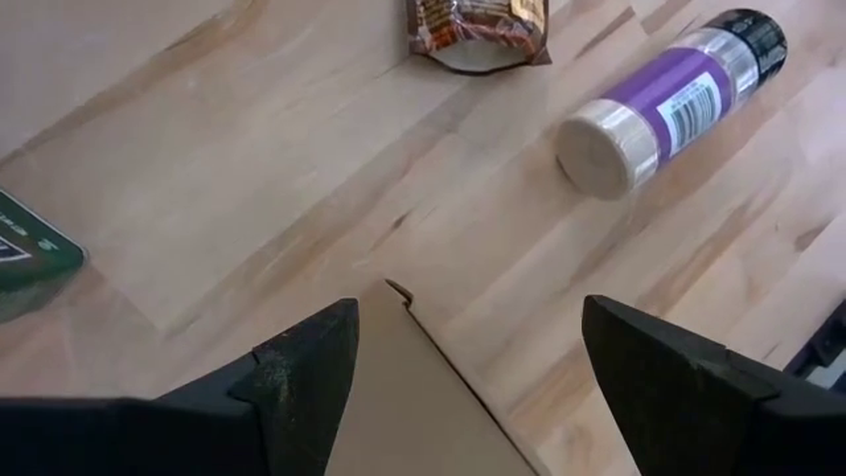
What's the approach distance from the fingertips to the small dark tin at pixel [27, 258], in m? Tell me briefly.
Roughly 0.034 m.
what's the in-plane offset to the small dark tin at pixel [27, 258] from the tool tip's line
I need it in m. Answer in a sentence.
The offset is 0.144 m to the left and 0.002 m up.
